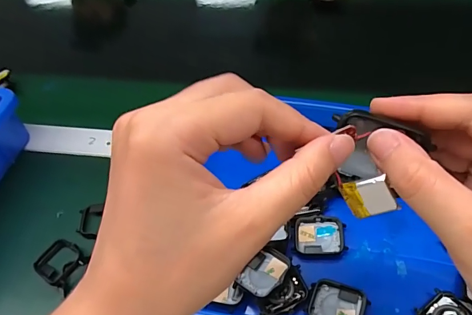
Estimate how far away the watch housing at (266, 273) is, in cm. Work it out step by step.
Endpoints: (281, 253), (248, 292)
True span ≈ 4.1 cm
Apparent span = sqrt((281 - 248)^2 + (292 - 253)^2) = 51 px
Focal length ≈ 390 px
Depth = focal length * true span / apparent span = 390 * 4.1 / 51 = 31.4 cm
